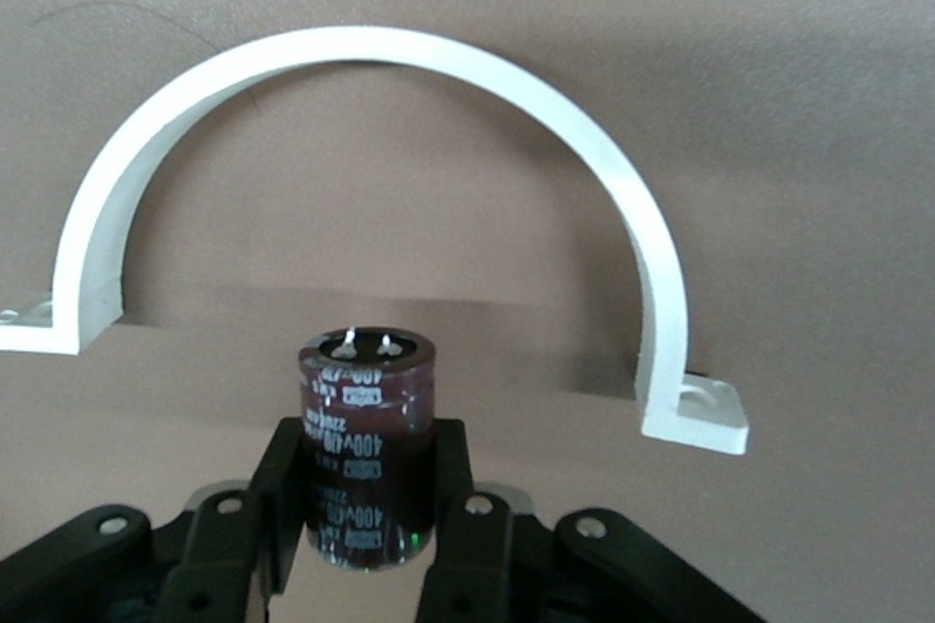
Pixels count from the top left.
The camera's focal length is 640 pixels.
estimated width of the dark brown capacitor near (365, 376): 1.0 inches.
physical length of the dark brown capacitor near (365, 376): 2.0 inches.
